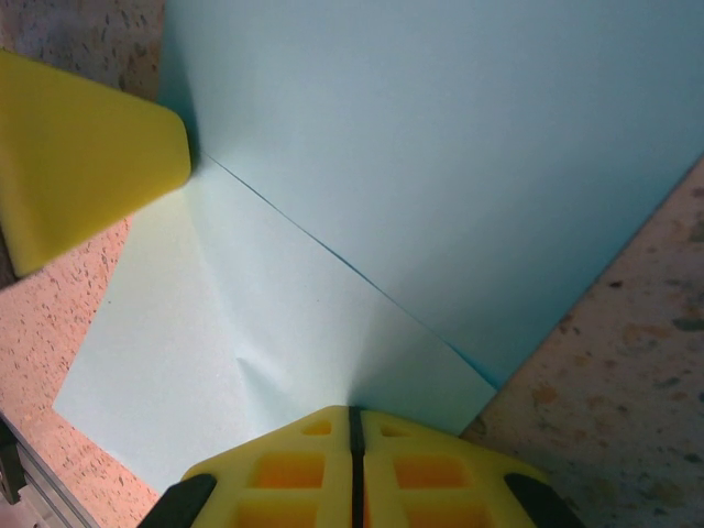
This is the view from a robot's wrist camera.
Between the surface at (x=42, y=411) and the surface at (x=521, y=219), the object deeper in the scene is the surface at (x=42, y=411).
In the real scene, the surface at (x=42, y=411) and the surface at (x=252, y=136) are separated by 9.1 inches, point to point.
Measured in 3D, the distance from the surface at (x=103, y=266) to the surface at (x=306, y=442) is 4.1 inches.
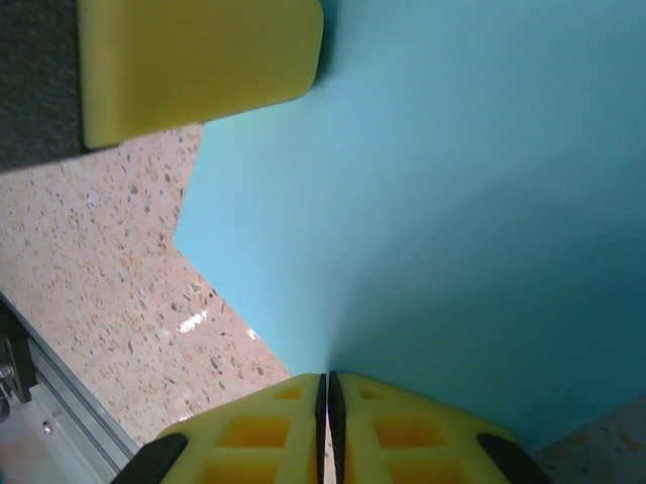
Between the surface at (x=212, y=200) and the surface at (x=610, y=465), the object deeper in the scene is the surface at (x=212, y=200).
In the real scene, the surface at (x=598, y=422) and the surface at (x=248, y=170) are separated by 3.2 inches, point to point.
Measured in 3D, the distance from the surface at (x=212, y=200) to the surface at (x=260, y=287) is 1.0 inches.
